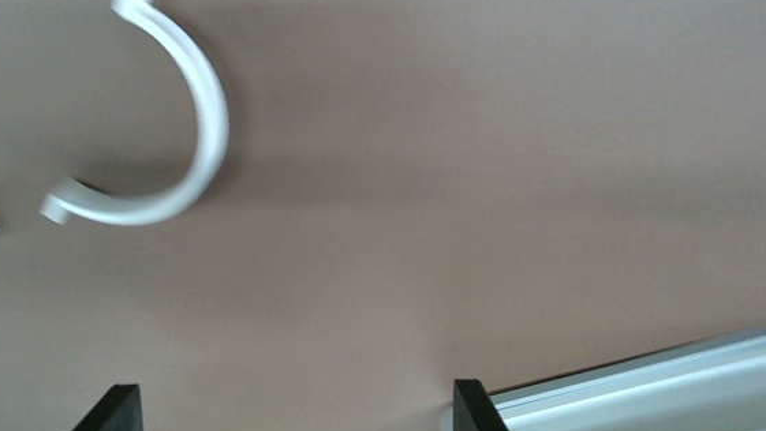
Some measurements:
<question>vertical gripper-frame offset to the white curved strip at x=70, y=198?</question>
<answer>39 millimetres up</answer>
<question>How far is it, along the gripper's heading, from the fingertips to the white curved strip at x=70, y=198?</question>
<answer>about 232 millimetres</answer>
<question>What's the lateral misalignment of the white curved strip at x=70, y=198 relative to the jaws?</question>
<answer>186 millimetres to the left</answer>
